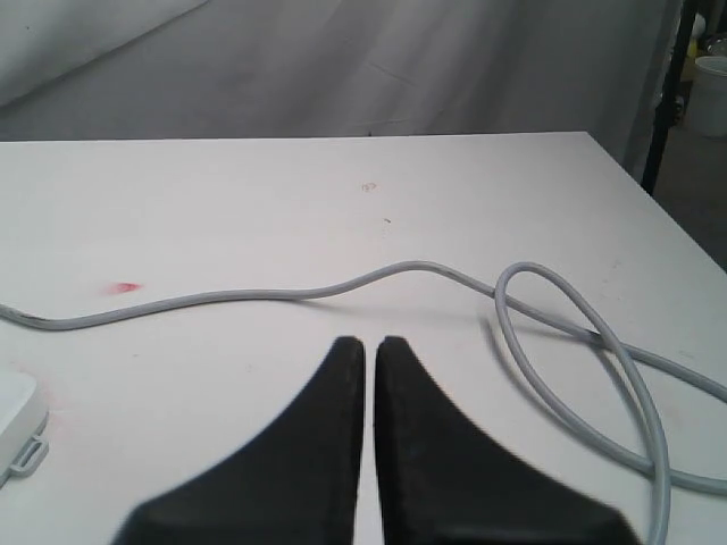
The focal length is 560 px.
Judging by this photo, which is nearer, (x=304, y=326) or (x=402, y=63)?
(x=304, y=326)

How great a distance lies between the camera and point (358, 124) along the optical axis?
959mm

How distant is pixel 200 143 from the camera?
64.4cm

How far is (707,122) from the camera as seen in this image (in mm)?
2492

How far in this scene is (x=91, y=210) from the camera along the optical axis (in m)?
0.519

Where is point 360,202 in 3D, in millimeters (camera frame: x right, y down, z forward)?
(-1, -43, 535)

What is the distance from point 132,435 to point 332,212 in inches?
10.43

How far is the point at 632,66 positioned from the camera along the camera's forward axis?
96.4 centimetres

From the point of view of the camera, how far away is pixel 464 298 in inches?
16.44

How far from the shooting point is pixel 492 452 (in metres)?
0.073

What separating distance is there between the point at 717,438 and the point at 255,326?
0.288 meters

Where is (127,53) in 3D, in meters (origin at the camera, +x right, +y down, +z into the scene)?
(-0.360, -0.299, 0.869)

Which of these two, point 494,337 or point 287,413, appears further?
point 494,337

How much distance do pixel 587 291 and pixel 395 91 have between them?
60.5 centimetres

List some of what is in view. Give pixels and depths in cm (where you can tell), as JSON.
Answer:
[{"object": "strip", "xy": [409, 267], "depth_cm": 43.7}, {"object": "grey cord", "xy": [284, 292]}]

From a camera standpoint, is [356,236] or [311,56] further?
[311,56]

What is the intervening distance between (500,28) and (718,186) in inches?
64.47

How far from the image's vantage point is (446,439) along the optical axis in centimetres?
7.6
